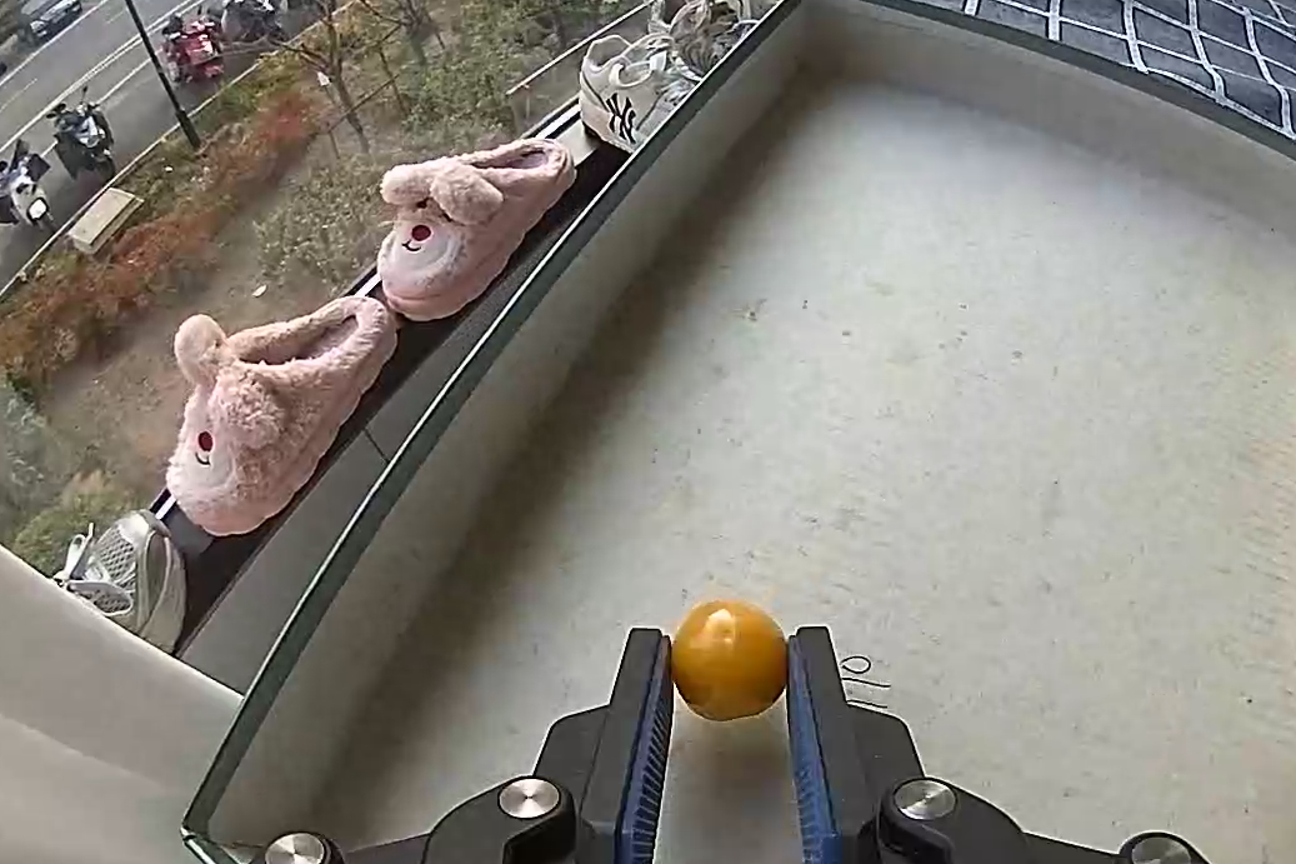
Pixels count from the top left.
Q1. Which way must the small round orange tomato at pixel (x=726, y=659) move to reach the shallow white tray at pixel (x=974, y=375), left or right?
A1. right

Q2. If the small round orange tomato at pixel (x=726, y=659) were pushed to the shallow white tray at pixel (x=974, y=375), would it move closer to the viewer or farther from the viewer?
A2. farther

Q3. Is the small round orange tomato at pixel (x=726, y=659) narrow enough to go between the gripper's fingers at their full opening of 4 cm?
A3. Yes.

